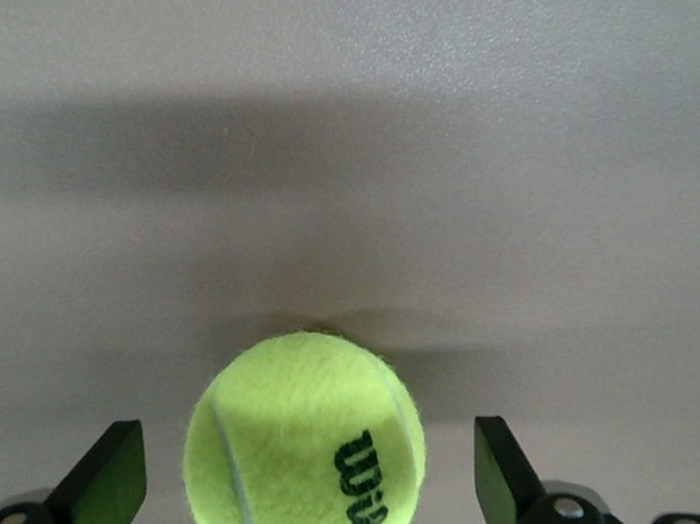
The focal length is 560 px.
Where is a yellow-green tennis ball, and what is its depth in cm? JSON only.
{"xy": [303, 465], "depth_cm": 13.6}
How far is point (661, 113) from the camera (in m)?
0.168
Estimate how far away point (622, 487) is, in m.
0.200
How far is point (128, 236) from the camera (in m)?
0.178
